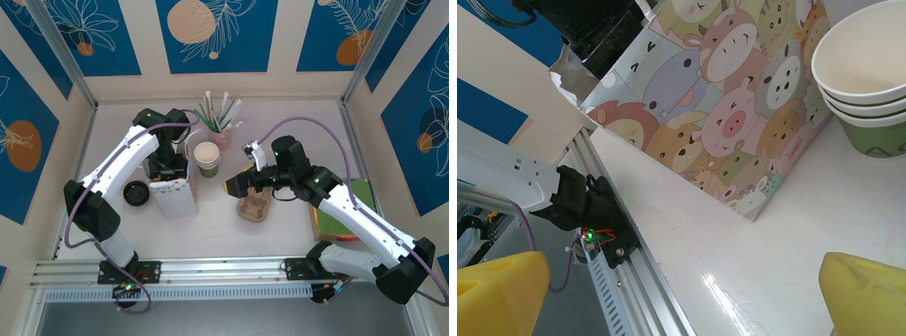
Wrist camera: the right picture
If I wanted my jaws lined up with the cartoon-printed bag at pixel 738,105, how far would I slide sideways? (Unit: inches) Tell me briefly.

Just about 1.8 in to the right.

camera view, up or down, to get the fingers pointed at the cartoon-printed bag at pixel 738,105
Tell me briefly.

Direction: up.

